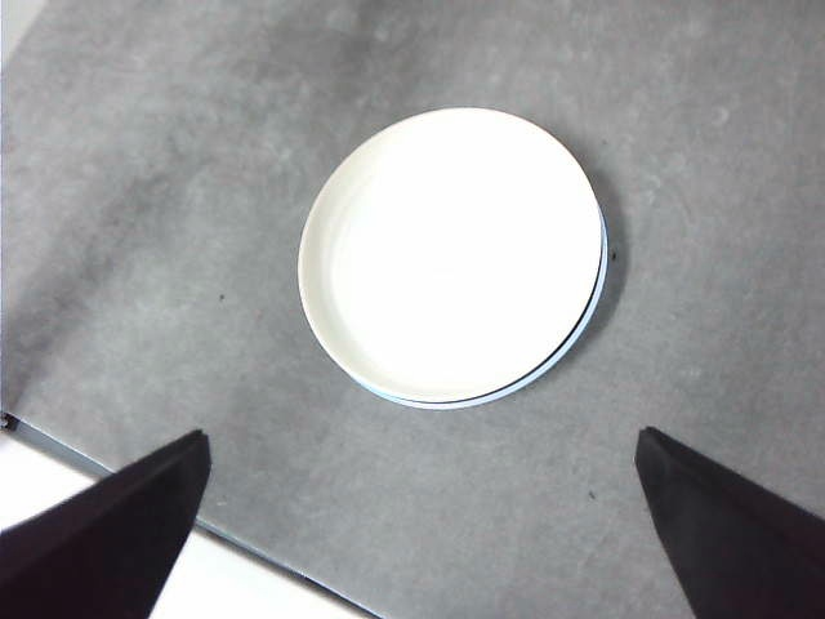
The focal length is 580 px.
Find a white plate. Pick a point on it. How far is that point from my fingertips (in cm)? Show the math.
Where the fingertips would meet: at (427, 447), depth ≈ 12.3 cm
White plate: at (451, 261), depth ≈ 40.5 cm
Forward = object depth − fingertip depth = 40.5 − 12.3 = 28.2 cm
Right of the fingertips ≈ 1.9 cm
Down from the fingertips ≈ -6.2 cm
Straight-line distance = √(forward² + right² + down²) = √(28.2² + 1.9² + (-6.2)²) = 28.9 cm
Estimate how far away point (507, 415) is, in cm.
36.0
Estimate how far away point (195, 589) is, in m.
0.386
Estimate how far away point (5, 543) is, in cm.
7.9
